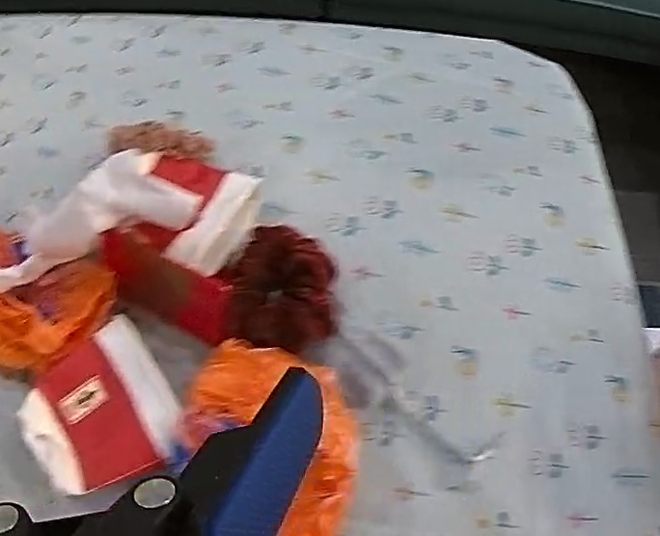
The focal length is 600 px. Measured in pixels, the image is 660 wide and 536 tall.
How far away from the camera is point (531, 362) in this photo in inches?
13.92

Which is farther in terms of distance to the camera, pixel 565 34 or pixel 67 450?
pixel 565 34

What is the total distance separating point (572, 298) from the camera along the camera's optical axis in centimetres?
37.6

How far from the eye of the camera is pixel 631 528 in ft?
0.97

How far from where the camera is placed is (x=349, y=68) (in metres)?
0.48

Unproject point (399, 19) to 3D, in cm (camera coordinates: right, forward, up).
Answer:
(9.6, 87.3, 38.7)

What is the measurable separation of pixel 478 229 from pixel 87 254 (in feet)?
0.86

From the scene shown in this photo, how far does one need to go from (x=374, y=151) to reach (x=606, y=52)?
0.69 meters

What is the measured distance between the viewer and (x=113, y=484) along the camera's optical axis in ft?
1.01

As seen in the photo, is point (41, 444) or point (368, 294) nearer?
point (41, 444)

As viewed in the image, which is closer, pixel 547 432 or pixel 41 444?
pixel 41 444

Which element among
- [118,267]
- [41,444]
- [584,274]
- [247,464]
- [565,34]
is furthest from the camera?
[565,34]

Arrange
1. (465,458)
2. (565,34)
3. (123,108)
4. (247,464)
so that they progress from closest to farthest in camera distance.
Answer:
(247,464), (465,458), (123,108), (565,34)

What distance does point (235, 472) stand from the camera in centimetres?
9.4

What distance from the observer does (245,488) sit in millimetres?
93

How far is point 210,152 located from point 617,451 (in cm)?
34.6

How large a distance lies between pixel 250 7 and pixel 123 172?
670 mm

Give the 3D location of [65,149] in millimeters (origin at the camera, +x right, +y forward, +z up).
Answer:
(-216, 434, 85)

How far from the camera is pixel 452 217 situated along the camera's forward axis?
408 millimetres

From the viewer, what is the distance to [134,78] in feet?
1.56

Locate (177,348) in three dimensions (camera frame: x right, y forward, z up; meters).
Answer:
(-0.096, 0.357, -0.050)

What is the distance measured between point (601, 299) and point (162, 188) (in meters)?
0.29

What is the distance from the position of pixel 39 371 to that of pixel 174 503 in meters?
0.29
